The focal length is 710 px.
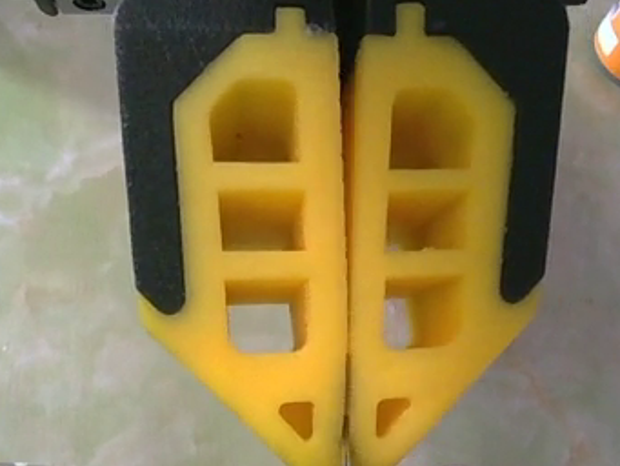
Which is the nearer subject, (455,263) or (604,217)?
(455,263)

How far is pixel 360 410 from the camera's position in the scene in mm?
93

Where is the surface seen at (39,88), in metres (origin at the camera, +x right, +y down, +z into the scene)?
(-0.130, -0.069, 0.342)

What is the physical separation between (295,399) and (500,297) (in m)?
0.030

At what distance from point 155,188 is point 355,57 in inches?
1.14

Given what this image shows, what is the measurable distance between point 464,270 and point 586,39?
0.362m

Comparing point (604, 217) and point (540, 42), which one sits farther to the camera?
point (604, 217)

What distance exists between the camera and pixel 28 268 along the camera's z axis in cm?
30.3

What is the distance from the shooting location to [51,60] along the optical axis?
13.78 inches

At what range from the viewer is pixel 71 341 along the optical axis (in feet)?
0.960

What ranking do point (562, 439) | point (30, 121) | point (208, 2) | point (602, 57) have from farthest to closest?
point (602, 57)
point (30, 121)
point (562, 439)
point (208, 2)

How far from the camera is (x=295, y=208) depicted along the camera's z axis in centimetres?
9.0

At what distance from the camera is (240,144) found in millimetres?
95

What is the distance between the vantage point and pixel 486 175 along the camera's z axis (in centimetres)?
8.9

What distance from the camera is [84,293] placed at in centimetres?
30.2

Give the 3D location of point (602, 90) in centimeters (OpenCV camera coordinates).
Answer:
(16.3, -7.9, 38.9)

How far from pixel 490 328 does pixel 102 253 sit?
245mm

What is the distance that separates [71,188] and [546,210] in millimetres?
270

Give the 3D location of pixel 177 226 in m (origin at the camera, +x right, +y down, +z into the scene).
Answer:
(-0.016, -0.001, 0.086)

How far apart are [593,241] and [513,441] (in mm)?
111

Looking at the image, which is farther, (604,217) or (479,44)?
(604,217)

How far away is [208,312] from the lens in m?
0.088

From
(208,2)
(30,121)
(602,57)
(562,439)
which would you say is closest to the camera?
(208,2)
